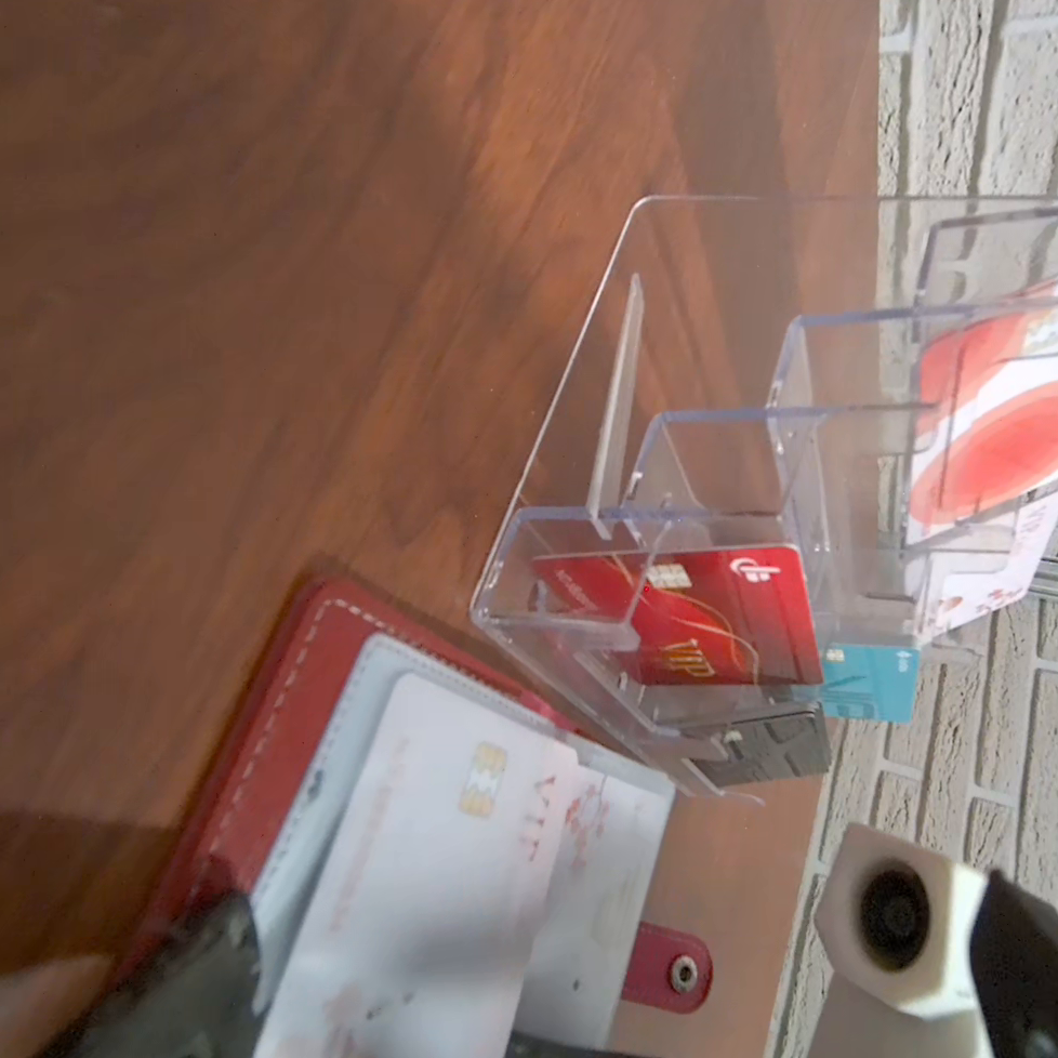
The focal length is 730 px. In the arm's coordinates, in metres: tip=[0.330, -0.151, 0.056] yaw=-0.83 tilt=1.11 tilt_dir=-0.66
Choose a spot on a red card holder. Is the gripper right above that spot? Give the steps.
Red card holder: at (274, 718)
Where the gripper would land: (379, 828)
Error right in the picture ≈ -0.011 m
Error up in the picture ≈ 0.022 m
Picture right, in the arm's axes = (cos(yaw), sin(yaw)) = (cos(-0.83), sin(-0.83)) = (0.675, -0.738)
Picture up, in the arm's axes = (-sin(yaw), cos(yaw)) = (0.738, 0.675)
Move = error right × picture right + error up × picture up = -0.011 × (0.675, -0.738) + 0.022 × (0.738, 0.675) = (0.009, 0.023) m
Target = tip + move = (0.330, -0.151) + (0.009, 0.023) = (0.339, -0.128) m
Distance to move = √(0.009² + 0.023²) = 0.025 m
Lined up (within 0.02 m)? 0.025 ≥ 0.02, so no
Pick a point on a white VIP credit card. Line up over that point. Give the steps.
White VIP credit card: at (436, 864)
Where the gripper would land: (379, 828)
Error right in the picture ≈ 0.010 m
Error up in the picture ≈ -0.014 m
Picture right, in the arm's axes = (cos(yaw), sin(yaw)) = (cos(-0.83), sin(-0.83)) = (0.675, -0.738)
Picture up, in the arm's axes = (-sin(yaw), cos(yaw)) = (0.738, 0.675)
Move = error right × picture right + error up × picture up = 0.010 × (0.675, -0.738) + (-0.014) × (0.738, 0.675) = (-0.004, -0.017) m
Target = tip + move = (0.330, -0.151) + (-0.004, -0.017) = (0.326, -0.168) m
Distance to move = √((-0.004)² + (-0.017)²) = 0.017 m
Already lined up (within 0.02 m)? 0.017 < 0.02, so yes
